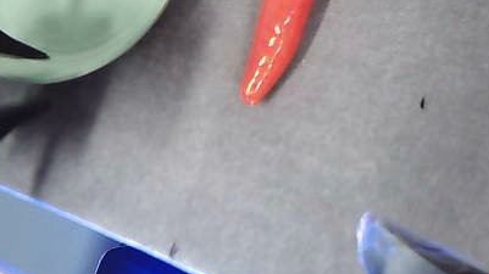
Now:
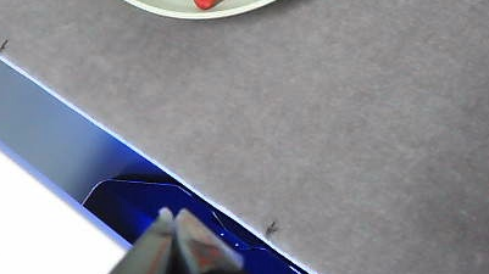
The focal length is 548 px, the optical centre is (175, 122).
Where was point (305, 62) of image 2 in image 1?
[173, 94]
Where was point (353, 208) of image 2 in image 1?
[235, 213]
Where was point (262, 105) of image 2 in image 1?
[146, 141]
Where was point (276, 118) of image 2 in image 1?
[158, 149]
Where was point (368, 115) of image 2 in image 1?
[232, 126]
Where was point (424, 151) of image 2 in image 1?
[283, 147]
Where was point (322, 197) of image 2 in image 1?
[209, 210]
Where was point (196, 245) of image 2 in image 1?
on the gripper
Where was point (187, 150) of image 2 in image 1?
[91, 197]
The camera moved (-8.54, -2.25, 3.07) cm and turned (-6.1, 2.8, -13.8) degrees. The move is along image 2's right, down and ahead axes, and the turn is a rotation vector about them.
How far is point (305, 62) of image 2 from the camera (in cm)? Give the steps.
Match in image 1: (173, 94)
Lens distortion: small
Corrected for the turn = (173, 94) rotated by (6.1, -2.8, 13.8) degrees = (160, 33)
Disparity in x = 160 − 305 = -145 px
Pixels from centre = 160 − 175 = -15 px
Depth = (focal length × move right − pixels from centre × move ahead) ÷ disparity = (548 × (-8.54) − (-15) × 3.07) ÷ (-145) = (-4679.92 − (-46.05)) ÷ (-145) = -4633.87 ÷ (-145) = 32.0 cm
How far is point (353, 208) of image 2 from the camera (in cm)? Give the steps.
Match in image 1: (235, 213)
Lens distortion: small
Corrected for the turn = (235, 213) rotated by (6.1, -2.8, 13.8) degrees = (192, 162)
Disparity in x = 192 − 353 = -161 px
Pixels from centre = 192 − 175 = 17 px
Depth = (focal length × move right − pixels from centre × move ahead) ÷ disparity = (548 × (-8.54) − 17 × 3.07) ÷ (-161) = (-4679.92 − 52.19) ÷ (-161) = -4732.11 ÷ (-161) = 29.4 cm
